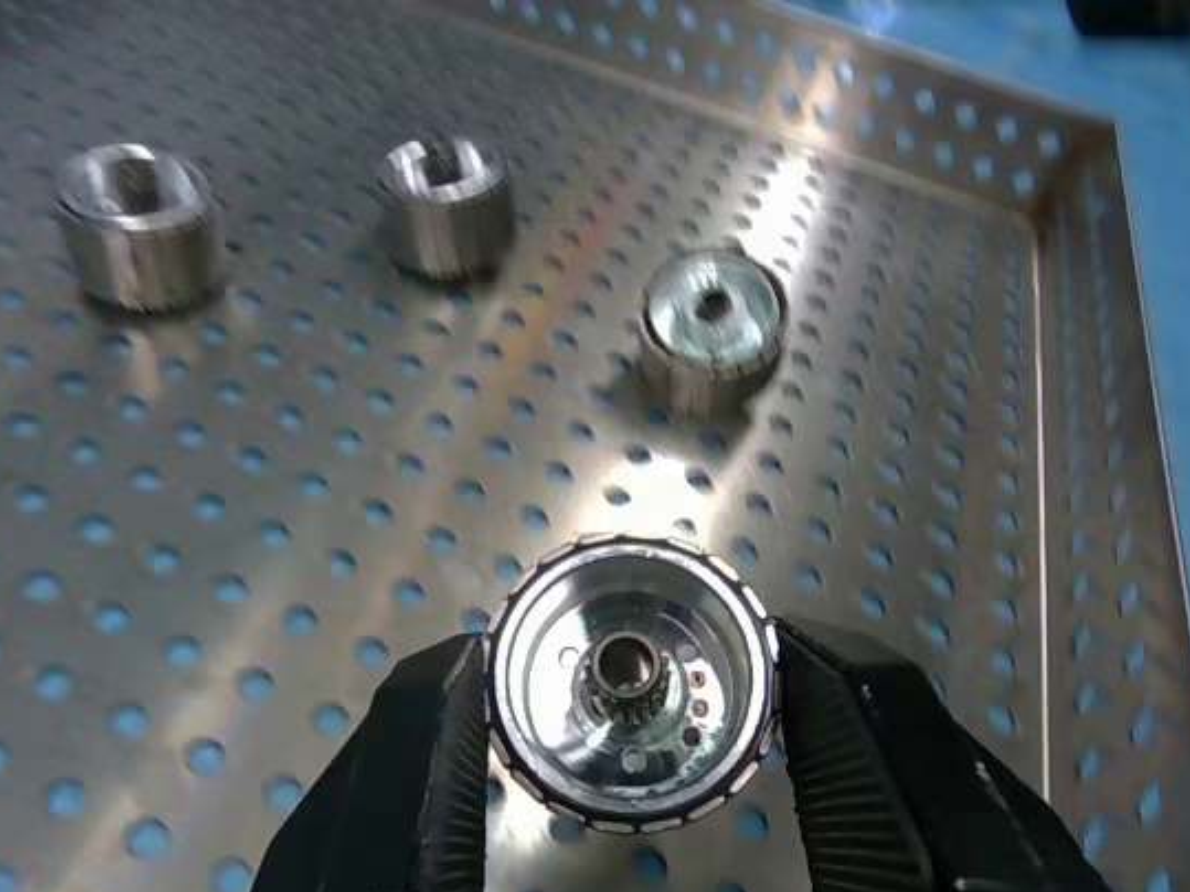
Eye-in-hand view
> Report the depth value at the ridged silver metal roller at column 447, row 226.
around 24.4 cm
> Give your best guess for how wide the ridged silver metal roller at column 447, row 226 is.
around 3.6 cm
